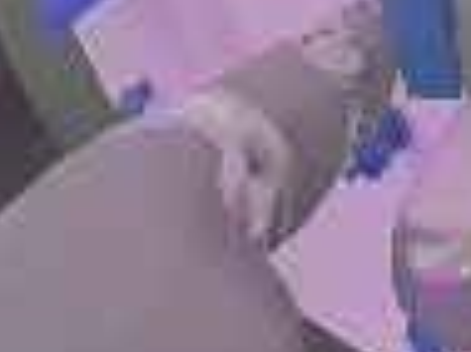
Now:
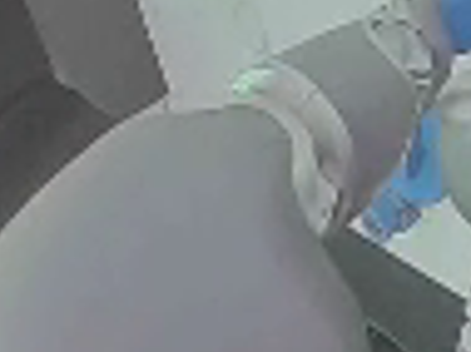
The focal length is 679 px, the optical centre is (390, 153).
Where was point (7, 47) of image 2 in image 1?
[28, 144]
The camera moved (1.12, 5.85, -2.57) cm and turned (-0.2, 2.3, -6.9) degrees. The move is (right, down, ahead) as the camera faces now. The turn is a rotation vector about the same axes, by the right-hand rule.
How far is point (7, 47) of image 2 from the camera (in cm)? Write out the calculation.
Same point in image 1: (28, 144)
Lens distortion: too large to triangulate
Depth by eye ≈ 114.0 cm
